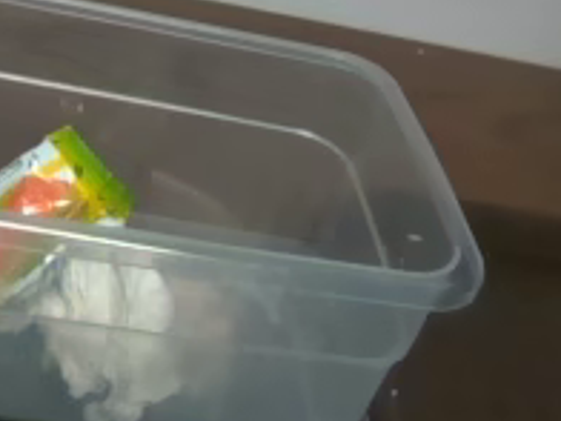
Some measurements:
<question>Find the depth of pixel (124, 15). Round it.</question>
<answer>About 32 cm.</answer>
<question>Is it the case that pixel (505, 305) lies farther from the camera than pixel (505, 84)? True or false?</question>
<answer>False.</answer>
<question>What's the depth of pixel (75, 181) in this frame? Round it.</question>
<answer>About 32 cm.</answer>
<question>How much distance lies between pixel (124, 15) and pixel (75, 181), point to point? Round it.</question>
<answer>About 6 cm.</answer>
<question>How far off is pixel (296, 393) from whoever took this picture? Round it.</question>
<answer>About 26 cm.</answer>
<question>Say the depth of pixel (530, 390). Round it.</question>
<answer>About 38 cm.</answer>
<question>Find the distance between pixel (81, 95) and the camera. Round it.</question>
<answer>About 33 cm.</answer>
